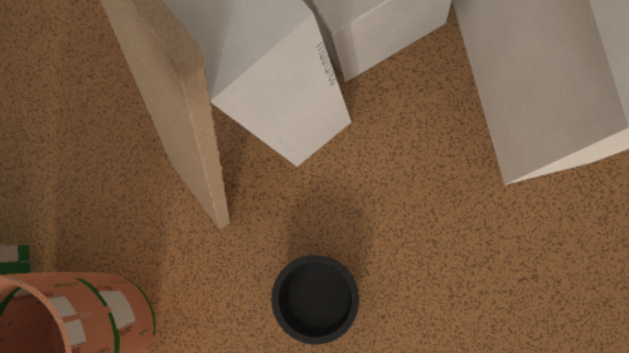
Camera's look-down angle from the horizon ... 78°
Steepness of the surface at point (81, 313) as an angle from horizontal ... 88°
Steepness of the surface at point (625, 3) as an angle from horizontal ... 0°
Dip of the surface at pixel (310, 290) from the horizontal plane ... 0°
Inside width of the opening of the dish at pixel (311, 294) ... 4 cm
